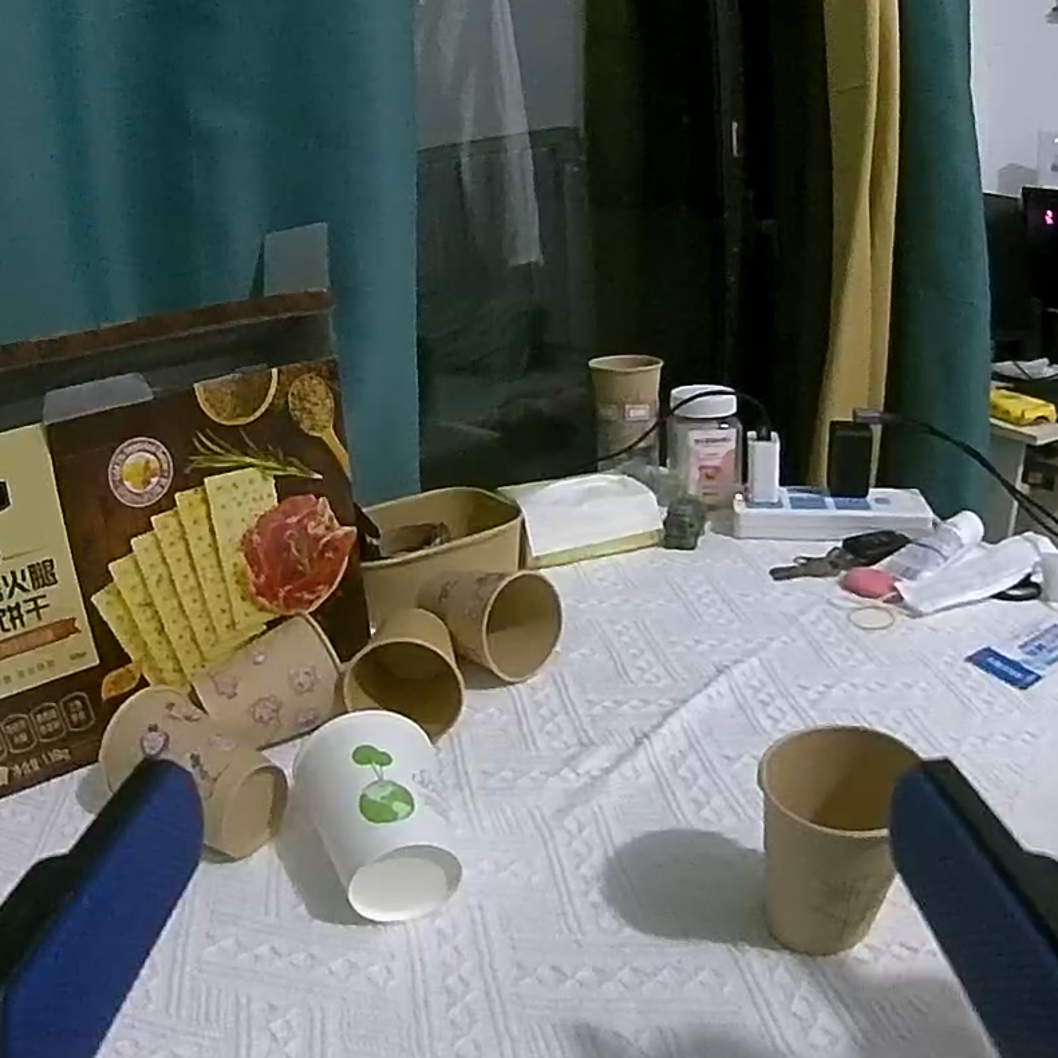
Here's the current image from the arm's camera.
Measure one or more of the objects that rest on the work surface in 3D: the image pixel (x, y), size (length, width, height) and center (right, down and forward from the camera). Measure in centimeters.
- white paper cup: [362, 777]; [7.3, 6.6, 6.6]; [-7.3, 14.1, 36.5] cm

